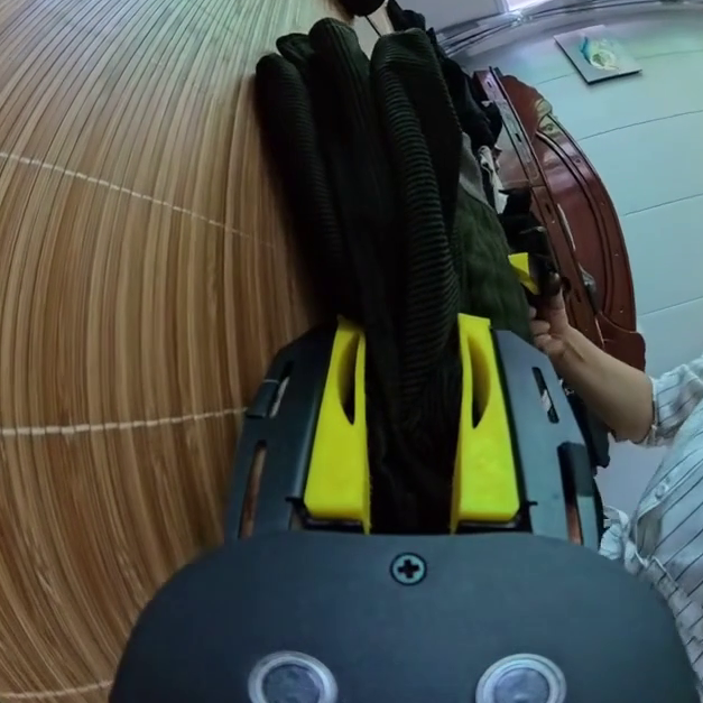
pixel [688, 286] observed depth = 1156 mm
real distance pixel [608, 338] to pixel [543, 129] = 1517 mm
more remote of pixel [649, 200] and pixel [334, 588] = Pixel [649, 200]
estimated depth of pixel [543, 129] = 1575 mm
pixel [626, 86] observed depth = 1178 mm
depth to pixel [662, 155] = 1138 mm
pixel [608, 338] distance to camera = 1401 mm
